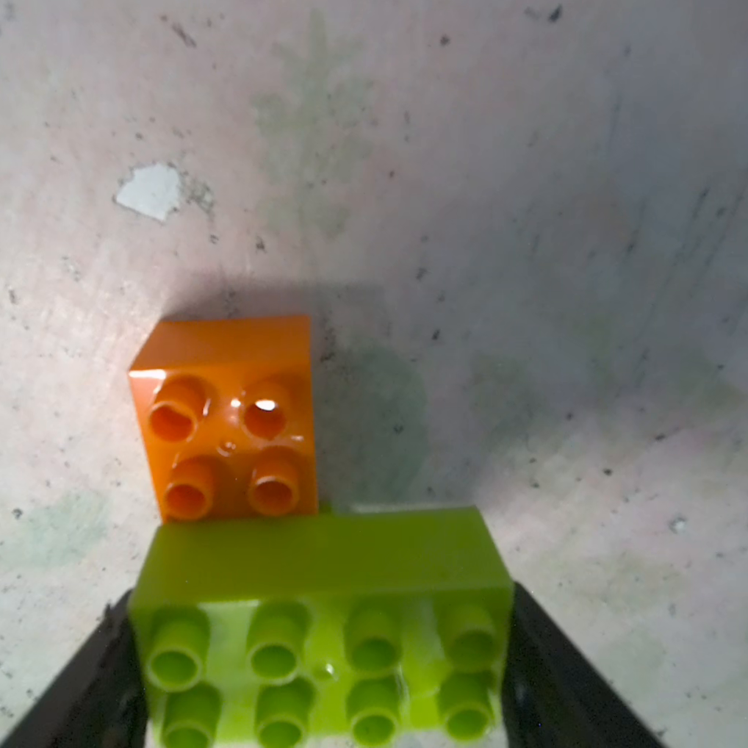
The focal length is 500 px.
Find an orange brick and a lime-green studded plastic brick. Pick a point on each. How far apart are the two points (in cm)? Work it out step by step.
Orange brick: pixel (218, 378), depth ≈ 8.6 cm
Lime-green studded plastic brick: pixel (316, 624), depth ≈ 7.8 cm
Offset in the image plane ≈ 3.9 cm
Depth offset = 8.6 - 7.8 = 0.8 cm
Straight-line distance = √(offset in the image plane² + depth offset²) = √(3.9² + 0.8²) = 4.0 cm
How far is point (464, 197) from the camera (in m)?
0.095
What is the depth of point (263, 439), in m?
0.087
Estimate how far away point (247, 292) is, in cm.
10.2
